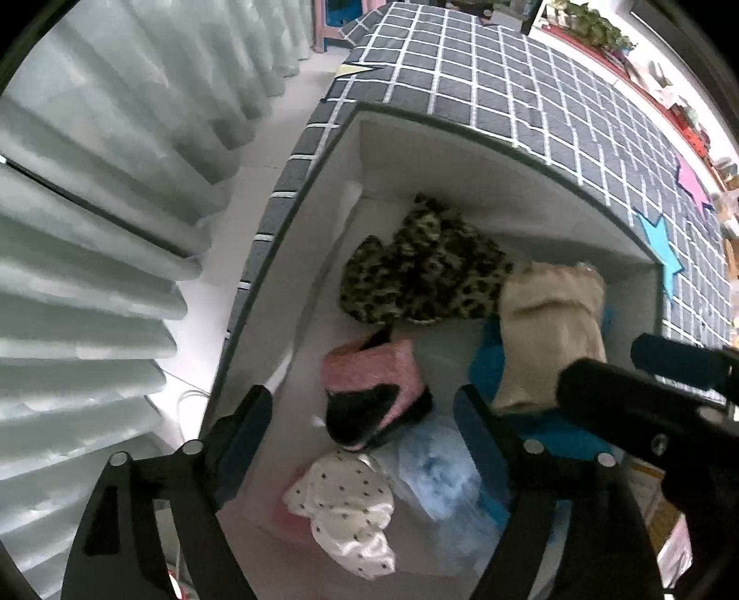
Depth of the white dotted cloth @ (346,507) from the viewer in cm? Just the number.
=> 11.7
Is it the case that the white box @ (466,152) is closer to the camera than the leopard-print scrunchie @ (422,272)?
=> yes
What is the true 3D distance from the spot at (424,274) to the white box @ (466,152) in cm? Just the number.
=> 6.9
Give me the range from the camera to the spot at (127,334). (in cm) Just the number.
=> 54.8
what is distance of the spot at (467,340) to the camera
(in cm) Just the number.
=> 18.0
Let me know the depth of the spot at (406,264). (in cm) Just the number.
=> 15.4
